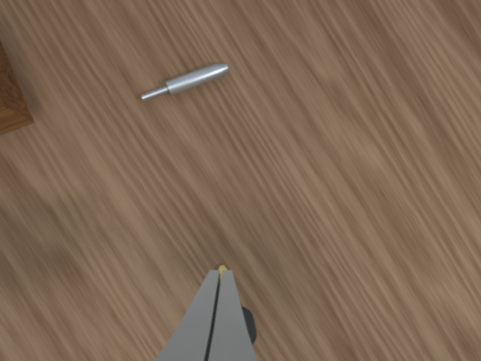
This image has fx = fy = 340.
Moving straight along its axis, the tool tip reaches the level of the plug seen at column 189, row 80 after 0.132 metres.
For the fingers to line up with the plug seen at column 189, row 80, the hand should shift 0.028 metres to the left.
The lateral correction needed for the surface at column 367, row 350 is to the right.
